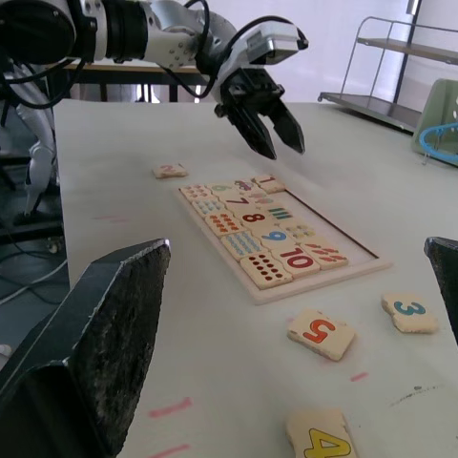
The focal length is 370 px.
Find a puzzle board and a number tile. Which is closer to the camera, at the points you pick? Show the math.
Puzzle board: pixel (364, 261), depth ≈ 30.2 cm
Number tile: pixel (326, 336), depth ≈ 21.9 cm
Compare the depths: 21.9 < 30.2
Closer: number tile
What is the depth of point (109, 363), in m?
0.065
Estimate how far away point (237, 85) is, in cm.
40.5
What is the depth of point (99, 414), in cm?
6.2
